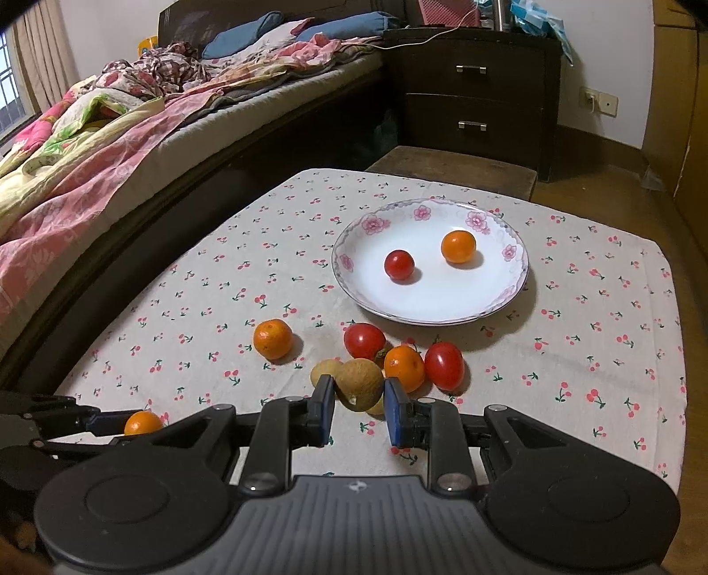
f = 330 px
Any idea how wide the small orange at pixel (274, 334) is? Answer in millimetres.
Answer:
Something like 35 millimetres.
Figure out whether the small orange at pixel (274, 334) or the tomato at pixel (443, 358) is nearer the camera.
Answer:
The tomato, by the look of it.
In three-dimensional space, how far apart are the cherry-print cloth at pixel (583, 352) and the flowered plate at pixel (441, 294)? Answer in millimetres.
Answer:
They're about 144 millimetres apart.
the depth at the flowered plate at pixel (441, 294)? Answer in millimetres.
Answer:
300 millimetres or so.
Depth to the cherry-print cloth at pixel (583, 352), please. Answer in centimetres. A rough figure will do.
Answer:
Depth: 23 centimetres.
